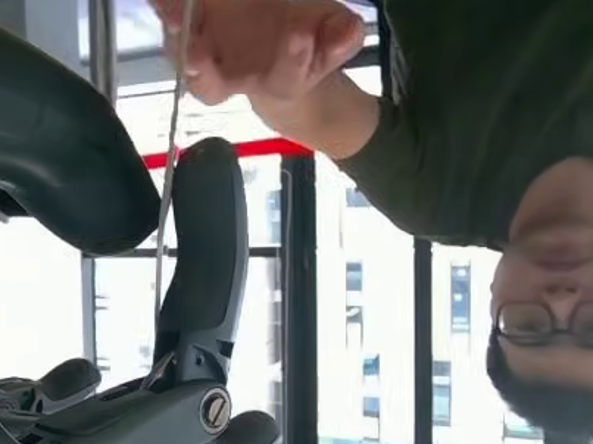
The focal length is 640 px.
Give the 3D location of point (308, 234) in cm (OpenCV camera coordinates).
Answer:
(5.1, 7.5, 373.2)

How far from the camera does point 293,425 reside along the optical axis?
3.645 meters

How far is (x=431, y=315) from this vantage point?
3636 millimetres

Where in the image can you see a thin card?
[181, 69]

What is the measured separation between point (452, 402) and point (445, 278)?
0.666 m

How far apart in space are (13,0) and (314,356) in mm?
2805

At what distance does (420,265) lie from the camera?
12.032 feet

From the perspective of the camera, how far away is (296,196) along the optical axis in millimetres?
3731

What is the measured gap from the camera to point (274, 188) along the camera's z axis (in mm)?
3803

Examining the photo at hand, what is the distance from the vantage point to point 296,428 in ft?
11.997

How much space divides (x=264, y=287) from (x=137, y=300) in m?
0.820

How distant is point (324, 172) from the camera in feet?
12.478

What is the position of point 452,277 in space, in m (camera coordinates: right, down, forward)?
(0.814, 0.305, 3.638)

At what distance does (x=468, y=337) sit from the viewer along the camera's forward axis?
3.597m
